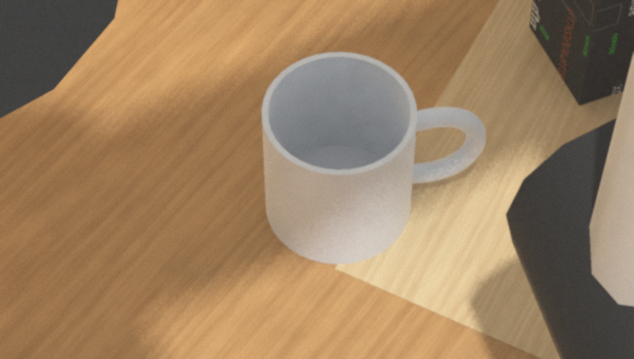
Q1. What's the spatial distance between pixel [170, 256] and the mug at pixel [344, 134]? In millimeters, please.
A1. Best guess: 111 mm.

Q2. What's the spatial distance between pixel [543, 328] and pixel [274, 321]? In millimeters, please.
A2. Best guess: 131 mm.

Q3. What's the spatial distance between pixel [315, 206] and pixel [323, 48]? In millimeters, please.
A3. Best guess: 147 mm.

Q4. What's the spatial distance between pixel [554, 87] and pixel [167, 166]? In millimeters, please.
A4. Best guess: 212 mm.

